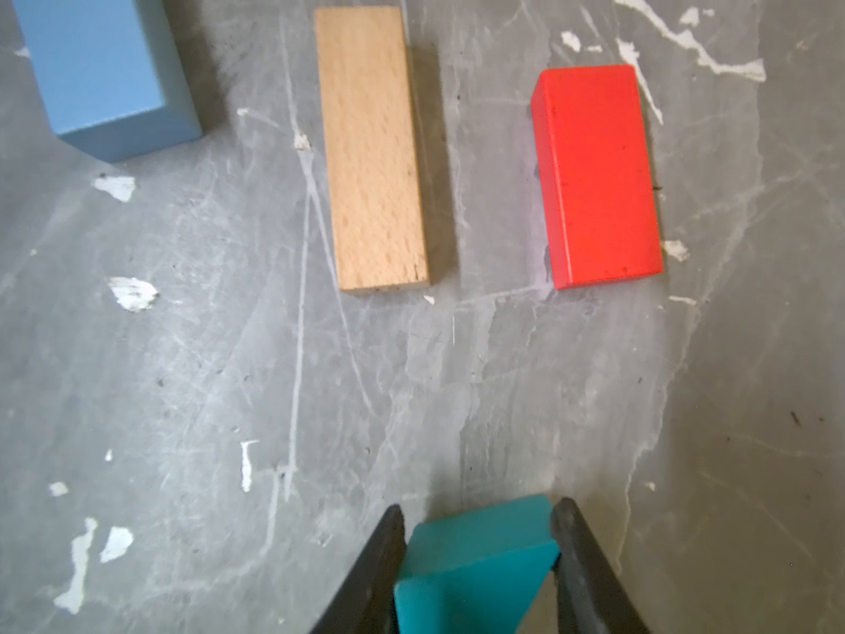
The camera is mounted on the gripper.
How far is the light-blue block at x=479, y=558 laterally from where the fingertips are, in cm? 0.3 cm to the right
